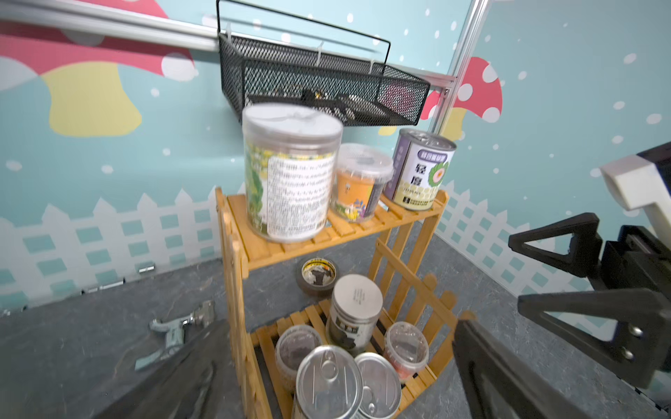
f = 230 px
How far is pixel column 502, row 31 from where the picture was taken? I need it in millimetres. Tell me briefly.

Measured from the camera, pixel column 502, row 31 is 628 mm away.

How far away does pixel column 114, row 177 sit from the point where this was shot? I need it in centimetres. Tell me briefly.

Pixel column 114, row 177 has a depth from the camera of 40.5 cm.

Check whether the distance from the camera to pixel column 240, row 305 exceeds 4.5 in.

Yes

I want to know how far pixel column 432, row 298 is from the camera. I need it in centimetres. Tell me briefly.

From the lens, pixel column 432, row 298 is about 38.1 cm away.

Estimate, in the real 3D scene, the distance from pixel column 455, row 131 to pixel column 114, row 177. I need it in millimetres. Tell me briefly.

distance from pixel column 455, row 131 to pixel column 114, row 177 is roughly 878 mm

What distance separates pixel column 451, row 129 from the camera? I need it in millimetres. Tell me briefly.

In this image, the depth of pixel column 451, row 129 is roughly 785 mm.

